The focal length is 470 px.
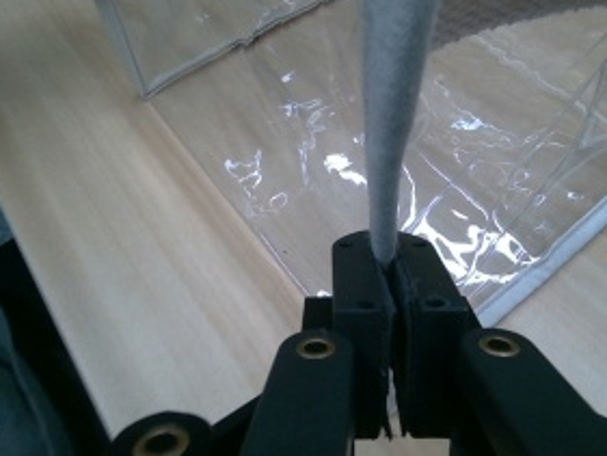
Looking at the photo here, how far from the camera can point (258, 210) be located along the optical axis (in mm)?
244

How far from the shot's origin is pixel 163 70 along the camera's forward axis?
1.033 ft

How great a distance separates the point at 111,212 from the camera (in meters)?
0.253

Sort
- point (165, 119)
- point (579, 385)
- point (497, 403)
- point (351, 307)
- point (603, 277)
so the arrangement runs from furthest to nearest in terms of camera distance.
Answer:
point (165, 119) → point (603, 277) → point (579, 385) → point (351, 307) → point (497, 403)

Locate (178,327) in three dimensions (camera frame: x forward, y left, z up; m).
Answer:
(0.213, 0.055, -0.044)

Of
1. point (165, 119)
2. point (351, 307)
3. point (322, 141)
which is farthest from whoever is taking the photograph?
point (165, 119)

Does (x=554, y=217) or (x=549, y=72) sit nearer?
(x=554, y=217)

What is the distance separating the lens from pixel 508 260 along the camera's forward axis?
212 mm

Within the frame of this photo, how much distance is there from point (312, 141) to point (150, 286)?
116 mm

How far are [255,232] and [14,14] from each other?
28.5cm

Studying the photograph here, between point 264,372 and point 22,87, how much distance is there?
25.6cm

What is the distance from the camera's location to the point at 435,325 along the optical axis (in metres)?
0.077

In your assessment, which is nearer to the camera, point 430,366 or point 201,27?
point 430,366

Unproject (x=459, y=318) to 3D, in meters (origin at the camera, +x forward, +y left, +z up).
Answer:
(0.077, -0.026, -0.015)

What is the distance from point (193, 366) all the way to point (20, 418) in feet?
0.276

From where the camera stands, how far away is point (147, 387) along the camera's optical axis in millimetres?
199

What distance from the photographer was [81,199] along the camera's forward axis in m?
0.260

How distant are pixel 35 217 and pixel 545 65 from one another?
0.308 m

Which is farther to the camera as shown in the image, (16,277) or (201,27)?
(201,27)

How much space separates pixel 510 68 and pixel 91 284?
0.879ft

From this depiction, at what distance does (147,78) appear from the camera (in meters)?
0.310

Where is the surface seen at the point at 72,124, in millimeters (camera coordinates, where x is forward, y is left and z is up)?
(295, 139, 63)

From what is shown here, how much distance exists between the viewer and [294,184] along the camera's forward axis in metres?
0.251
